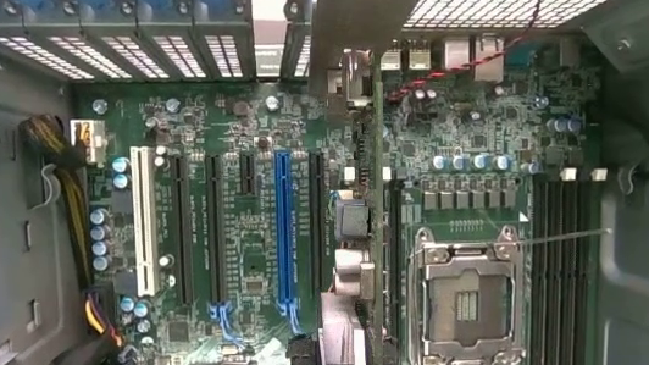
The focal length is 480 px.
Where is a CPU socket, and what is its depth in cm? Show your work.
Position in the image: (465, 287)
Endpoints: (408, 303), (521, 303)
Span in the image = 521 − 408 = 113 px
True span ≈ 7.6 cm
Depth = focal length × true span ÷ span in the image = 480 × 7.6 ÷ 113 = 32.3 cm
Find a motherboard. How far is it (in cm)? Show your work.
Position in the image: (226, 215)
Endpoints: (93, 260), (593, 216)
Span in the image = √((593 − 93)² + (260 − 216)²) = 502 px
True span ≈ 31.4 cm
Depth = focal length × true span ÷ span in the image = 480 × 31.4 ÷ 502 = 30.0 cm
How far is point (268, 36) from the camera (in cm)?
19.9
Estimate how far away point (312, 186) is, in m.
0.289
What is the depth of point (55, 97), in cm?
25.9
